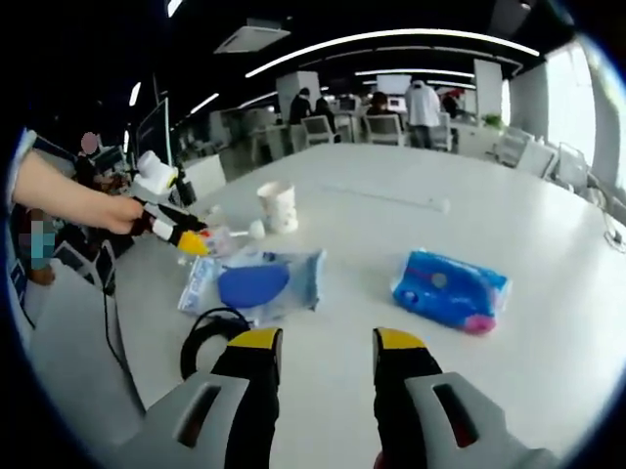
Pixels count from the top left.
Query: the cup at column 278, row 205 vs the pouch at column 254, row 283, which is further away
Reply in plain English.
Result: the cup
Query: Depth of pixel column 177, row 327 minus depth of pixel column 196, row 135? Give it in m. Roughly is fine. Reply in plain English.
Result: Roughly -3.3 m.
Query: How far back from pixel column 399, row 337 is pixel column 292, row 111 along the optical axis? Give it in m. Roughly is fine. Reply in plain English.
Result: Roughly 2.8 m farther from the camera.
